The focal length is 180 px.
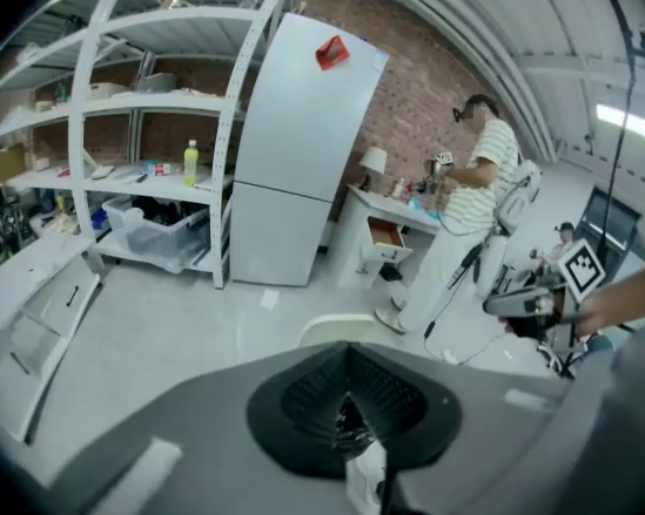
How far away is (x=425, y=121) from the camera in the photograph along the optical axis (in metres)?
1.29

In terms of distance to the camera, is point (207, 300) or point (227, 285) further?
point (227, 285)

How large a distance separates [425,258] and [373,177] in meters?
0.92

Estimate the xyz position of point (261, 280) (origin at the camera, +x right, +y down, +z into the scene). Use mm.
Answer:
(-422, 161, 1199)

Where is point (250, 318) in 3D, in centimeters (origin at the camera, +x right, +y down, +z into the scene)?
(-43.5, 36.4, 101.2)

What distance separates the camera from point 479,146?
0.57 m

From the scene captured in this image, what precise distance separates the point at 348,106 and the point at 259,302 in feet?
4.03

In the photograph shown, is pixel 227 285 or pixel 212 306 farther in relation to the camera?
pixel 227 285

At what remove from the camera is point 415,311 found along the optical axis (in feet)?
3.28

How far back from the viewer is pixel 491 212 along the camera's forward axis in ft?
2.07

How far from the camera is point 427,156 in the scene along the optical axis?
1513 millimetres

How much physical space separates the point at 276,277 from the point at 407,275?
1.46 metres

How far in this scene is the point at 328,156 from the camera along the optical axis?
0.83m

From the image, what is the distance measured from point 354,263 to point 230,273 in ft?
2.92

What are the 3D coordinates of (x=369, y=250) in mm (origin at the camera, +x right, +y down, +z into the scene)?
(297, -45, 1091)

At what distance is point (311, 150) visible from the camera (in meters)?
0.80

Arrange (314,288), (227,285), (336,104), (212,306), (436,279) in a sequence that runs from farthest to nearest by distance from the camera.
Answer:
(314,288), (227,285), (212,306), (436,279), (336,104)

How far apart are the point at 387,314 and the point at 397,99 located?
1.86 metres

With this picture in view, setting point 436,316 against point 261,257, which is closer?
point 261,257

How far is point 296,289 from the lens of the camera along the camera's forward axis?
1.32 meters

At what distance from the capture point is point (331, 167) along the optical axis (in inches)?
33.93

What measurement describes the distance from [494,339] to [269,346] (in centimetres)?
233.8

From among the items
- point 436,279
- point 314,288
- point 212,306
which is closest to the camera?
point 436,279
